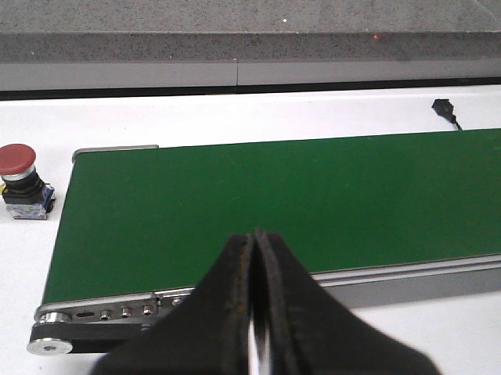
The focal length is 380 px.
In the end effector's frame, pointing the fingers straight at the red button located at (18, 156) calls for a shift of 20.7 cm to the left and 3.9 cm down.
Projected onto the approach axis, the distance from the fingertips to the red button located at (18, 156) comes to 24.1 cm.
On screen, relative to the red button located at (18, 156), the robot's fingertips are lower.
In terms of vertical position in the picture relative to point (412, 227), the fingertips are further down.
